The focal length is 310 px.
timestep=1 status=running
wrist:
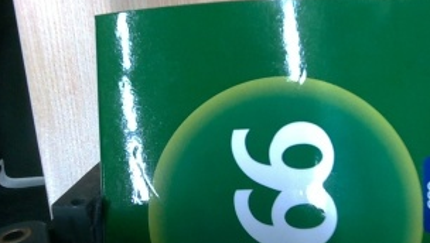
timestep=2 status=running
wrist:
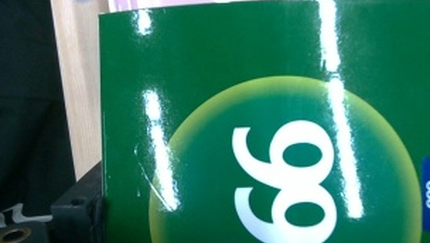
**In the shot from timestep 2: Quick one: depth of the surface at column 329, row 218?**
0.064 m

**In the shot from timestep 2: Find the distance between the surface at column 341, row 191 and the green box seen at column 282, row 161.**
0.014 m

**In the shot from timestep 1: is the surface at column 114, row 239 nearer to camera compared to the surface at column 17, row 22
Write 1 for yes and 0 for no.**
1

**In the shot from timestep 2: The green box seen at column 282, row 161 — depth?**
0.066 m

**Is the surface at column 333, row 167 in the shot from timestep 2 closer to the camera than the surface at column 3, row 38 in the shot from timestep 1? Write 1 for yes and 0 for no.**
1

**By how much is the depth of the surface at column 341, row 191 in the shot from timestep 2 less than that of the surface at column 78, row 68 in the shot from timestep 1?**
0.086 m

